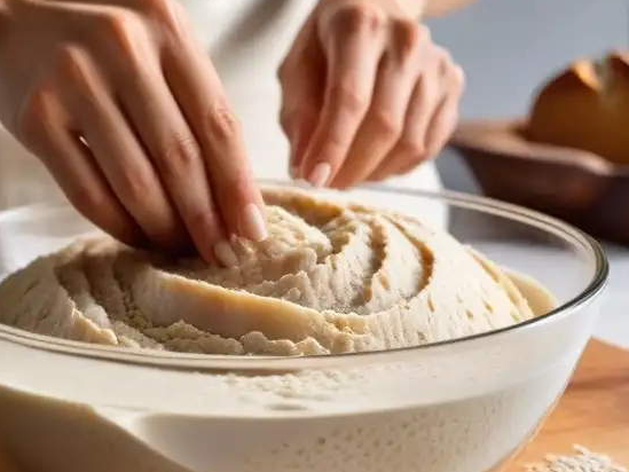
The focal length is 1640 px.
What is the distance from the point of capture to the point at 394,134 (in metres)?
0.94

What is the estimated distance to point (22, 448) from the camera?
28.2 inches

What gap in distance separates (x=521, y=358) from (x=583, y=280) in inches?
5.9

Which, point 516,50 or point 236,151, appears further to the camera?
point 516,50

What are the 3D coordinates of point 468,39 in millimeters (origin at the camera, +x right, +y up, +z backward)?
(305, 391, -3260)

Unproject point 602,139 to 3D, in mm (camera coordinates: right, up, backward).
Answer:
(271, 91, -1552)

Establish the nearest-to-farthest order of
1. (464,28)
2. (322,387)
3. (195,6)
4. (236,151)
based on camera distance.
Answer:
(322,387) → (236,151) → (195,6) → (464,28)

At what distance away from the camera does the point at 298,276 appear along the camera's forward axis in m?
0.76

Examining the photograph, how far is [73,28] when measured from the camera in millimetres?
782

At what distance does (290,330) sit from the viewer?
72 centimetres

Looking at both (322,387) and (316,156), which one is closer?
(322,387)

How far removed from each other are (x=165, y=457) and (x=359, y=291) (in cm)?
14

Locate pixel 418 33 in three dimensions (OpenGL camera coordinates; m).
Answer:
(0.06, 0.12, -0.97)

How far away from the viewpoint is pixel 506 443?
722mm

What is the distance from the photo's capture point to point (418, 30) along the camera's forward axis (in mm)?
969

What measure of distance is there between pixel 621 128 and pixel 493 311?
2.57 feet

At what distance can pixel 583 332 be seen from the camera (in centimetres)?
74

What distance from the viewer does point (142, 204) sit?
30.3 inches

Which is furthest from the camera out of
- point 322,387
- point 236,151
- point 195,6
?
point 195,6

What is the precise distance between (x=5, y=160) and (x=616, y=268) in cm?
50

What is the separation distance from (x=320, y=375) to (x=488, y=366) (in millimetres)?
79

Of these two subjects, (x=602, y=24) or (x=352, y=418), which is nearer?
(x=352, y=418)

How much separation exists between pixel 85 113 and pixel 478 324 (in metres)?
0.21
